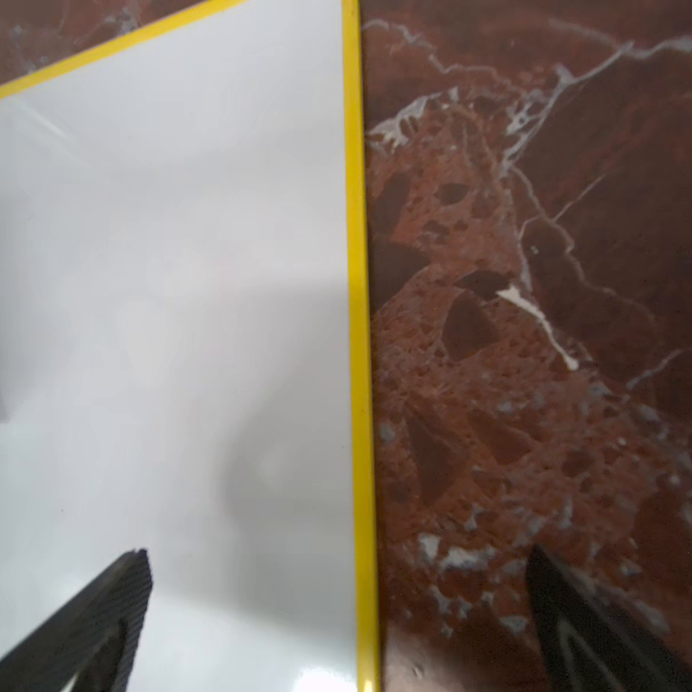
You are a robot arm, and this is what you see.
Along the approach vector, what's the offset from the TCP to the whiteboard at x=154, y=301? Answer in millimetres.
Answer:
About 75 mm, forward only.
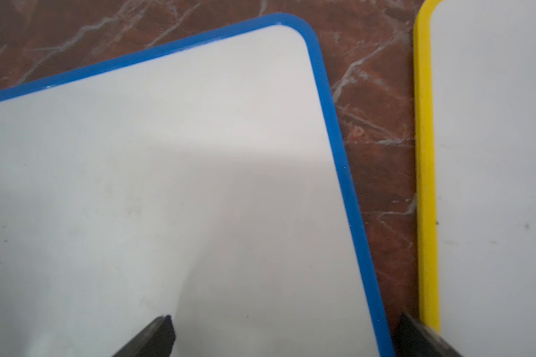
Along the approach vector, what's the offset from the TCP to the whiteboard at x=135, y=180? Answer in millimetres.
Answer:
About 46 mm, forward only.
